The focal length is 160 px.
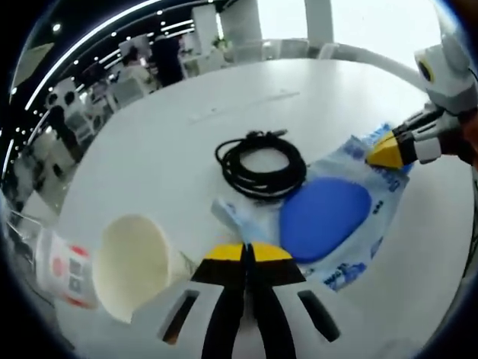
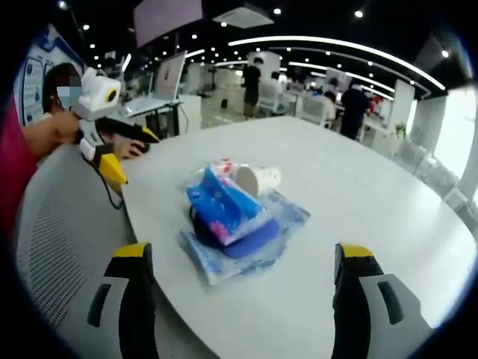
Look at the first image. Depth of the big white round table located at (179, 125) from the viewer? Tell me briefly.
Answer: 33.7 cm.
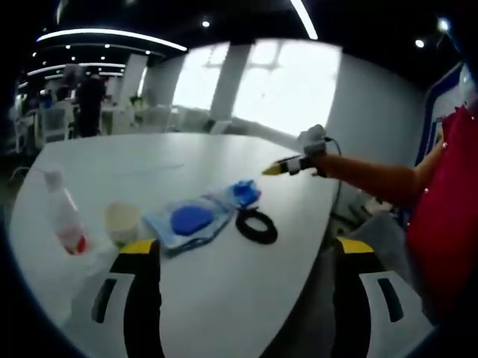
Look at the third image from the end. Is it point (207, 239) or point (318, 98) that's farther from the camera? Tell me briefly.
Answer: The more distant is point (318, 98).
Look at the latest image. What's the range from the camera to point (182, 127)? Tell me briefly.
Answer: I'd estimate 242.0 cm.
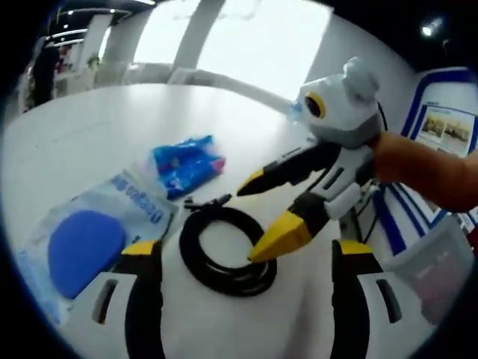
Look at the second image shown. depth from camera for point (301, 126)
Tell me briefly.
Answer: Roughly 92.3 cm from the viewpoint.
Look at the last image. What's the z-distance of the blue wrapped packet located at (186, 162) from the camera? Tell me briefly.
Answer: I'd say 23.7 cm.
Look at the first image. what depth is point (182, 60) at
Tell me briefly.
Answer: The camera is 205.5 cm from point (182, 60).
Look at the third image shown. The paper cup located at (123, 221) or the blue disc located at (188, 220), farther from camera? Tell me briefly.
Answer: That would be the blue disc.
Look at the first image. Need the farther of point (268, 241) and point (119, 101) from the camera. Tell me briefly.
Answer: Point (119, 101) lies farther out.
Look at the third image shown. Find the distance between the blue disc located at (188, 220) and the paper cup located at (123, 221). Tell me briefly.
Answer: 16.1 cm
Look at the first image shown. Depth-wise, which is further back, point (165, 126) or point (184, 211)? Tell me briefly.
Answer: Point (165, 126) is deeper.
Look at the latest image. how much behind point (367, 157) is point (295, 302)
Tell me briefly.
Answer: Close to 2.1 cm.
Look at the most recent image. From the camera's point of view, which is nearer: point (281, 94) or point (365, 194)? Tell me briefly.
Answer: It's point (365, 194).
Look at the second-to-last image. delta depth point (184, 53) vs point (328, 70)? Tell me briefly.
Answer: I'd say 162.0 cm.
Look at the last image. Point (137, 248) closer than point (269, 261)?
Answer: Yes.
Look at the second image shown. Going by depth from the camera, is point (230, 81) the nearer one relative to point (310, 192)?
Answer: No.
